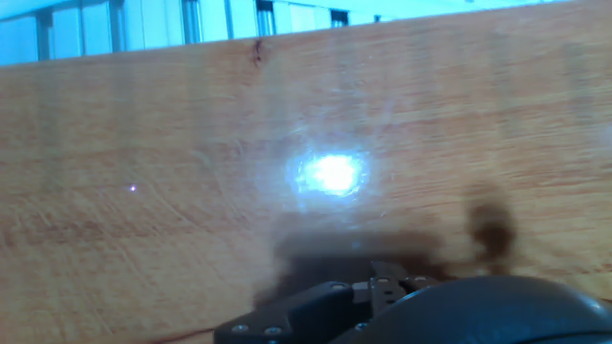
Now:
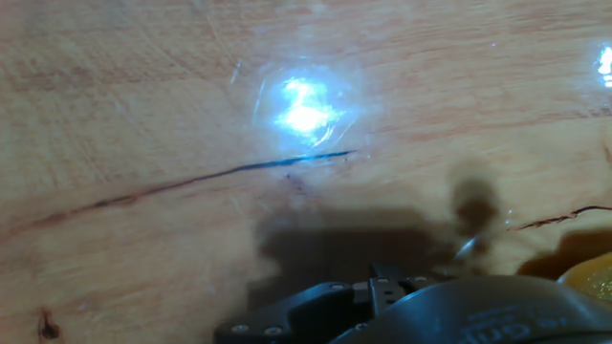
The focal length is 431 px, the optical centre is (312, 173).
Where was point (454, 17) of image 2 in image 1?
[453, 173]
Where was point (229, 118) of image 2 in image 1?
[233, 270]
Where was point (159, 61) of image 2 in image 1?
[167, 216]
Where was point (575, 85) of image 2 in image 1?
[577, 240]
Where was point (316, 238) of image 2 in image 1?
out of view
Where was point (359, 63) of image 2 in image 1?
[359, 217]
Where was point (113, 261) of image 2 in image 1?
out of view
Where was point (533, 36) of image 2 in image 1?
[532, 192]
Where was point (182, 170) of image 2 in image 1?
[184, 323]
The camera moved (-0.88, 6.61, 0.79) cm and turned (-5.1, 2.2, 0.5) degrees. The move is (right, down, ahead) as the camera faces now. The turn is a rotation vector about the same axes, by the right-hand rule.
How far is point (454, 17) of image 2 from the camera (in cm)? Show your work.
Match in image 1: (453, 173)
Lens distortion: small
Without the rotation = (453, 173) rotated by (5.1, -2.2, -0.5) degrees = (435, 134)
Disparity in y = 134 - 17 = 117 px
Pixels from centre = 134 - 173 = -39 px
Depth = (focal length · move down - pixels from centre · move ahead) / disparity = (431 · 6.61 - (-39) · 0.79) / 117 = (2848.91 - (-30.81)) / 117 = 2879.72 / 117 = 24.6 cm
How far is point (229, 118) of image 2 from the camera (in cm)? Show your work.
Match in image 1: (233, 270)
Lens distortion: small
Without the rotation = (233, 270) rotated by (5.1, -2.2, -0.5) degrees = (218, 232)
Disparity in y = 232 - 118 = 114 px
Pixels from centre = 232 - 173 = 59 px
Depth = (focal length · move down - pixels from centre · move ahead) / disparity = (431 · 6.61 - 59 · 0.79) / 114 = (2848.91 - 46.61) / 114 = 2802.3 / 114 = 24.6 cm
